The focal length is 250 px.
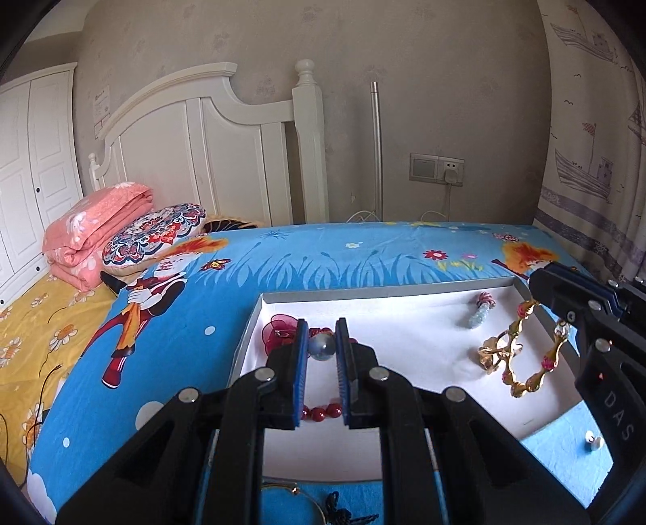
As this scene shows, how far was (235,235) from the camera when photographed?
0.436 meters

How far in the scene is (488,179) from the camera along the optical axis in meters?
0.637

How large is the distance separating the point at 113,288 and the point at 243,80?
2.631 ft

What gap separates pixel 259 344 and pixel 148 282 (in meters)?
0.243

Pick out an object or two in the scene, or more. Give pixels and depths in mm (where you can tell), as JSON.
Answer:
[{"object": "small blue-and-red charm", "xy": [481, 310], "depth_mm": 211}, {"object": "blue cartoon bedsheet", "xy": [323, 259], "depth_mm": 358}, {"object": "red bead bracelet", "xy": [321, 411]}, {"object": "gold bangle", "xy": [291, 495]}, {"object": "small white bead", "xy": [590, 437]}, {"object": "white tray", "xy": [404, 289], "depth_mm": 240}]

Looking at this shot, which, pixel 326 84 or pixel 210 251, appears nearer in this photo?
pixel 210 251

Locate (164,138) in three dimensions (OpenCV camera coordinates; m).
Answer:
(-0.671, -0.542, 0.799)

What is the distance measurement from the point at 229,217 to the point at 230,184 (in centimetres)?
12.3

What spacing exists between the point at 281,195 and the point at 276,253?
1.610 feet

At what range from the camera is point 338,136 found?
2.332 ft

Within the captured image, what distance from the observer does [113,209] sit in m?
0.746

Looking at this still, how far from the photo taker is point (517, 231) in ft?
1.373

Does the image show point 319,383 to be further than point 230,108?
No

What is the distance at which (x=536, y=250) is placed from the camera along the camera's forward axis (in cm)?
34.5

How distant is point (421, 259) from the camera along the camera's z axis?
1.114ft

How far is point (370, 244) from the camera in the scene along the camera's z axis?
1.271ft

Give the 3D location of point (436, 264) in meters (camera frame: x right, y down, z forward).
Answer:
(0.162, -0.002, 0.327)
